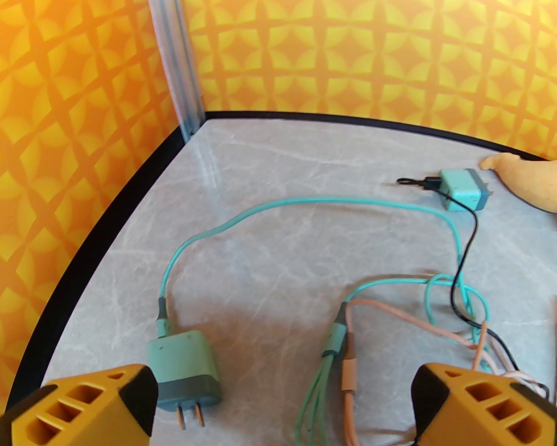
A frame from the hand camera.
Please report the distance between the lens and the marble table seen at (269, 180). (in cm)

30.7 centimetres

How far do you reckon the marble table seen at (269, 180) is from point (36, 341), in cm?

30.3 centimetres

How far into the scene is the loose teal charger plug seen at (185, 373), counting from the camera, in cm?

15.4 centimetres

